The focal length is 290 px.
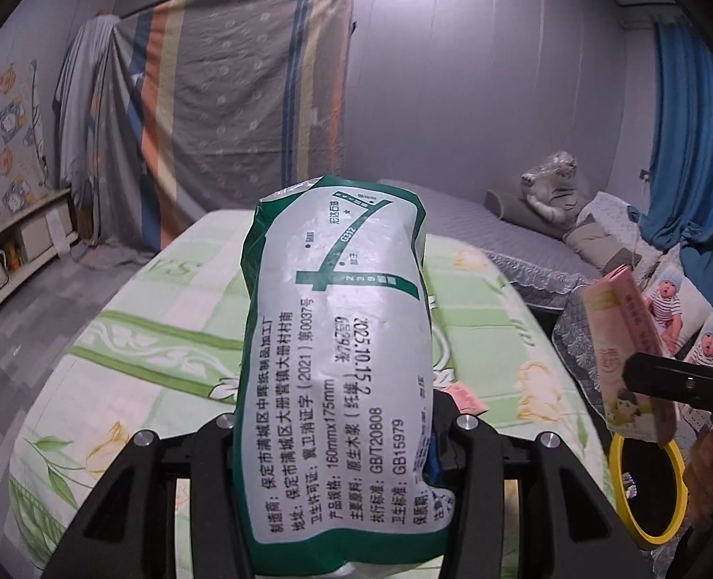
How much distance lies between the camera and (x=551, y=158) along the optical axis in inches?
57.28

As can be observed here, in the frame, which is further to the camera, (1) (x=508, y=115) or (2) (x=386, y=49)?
(1) (x=508, y=115)

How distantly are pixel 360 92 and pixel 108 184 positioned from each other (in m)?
1.733

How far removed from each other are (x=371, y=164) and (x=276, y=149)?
0.736 metres

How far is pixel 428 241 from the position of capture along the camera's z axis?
2.153 ft

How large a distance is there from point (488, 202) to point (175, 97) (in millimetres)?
2041

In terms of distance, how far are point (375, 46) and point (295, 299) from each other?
2.001m

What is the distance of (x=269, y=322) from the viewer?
74 millimetres

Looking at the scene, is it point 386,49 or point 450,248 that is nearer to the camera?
point 450,248

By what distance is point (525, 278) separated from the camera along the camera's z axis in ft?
3.495

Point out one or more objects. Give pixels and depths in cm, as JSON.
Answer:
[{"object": "white-green tissue pack", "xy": [334, 353], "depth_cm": 6.9}]

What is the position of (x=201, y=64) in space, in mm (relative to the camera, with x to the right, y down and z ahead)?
(-774, -1147, 980)

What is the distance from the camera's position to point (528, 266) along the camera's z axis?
1073 mm

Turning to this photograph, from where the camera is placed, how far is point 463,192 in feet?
6.108

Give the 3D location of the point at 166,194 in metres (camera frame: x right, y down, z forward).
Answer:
(-1.060, -0.538, 1.319)

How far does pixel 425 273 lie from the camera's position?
532 millimetres

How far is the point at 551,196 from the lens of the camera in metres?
1.592

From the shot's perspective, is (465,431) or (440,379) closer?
(465,431)
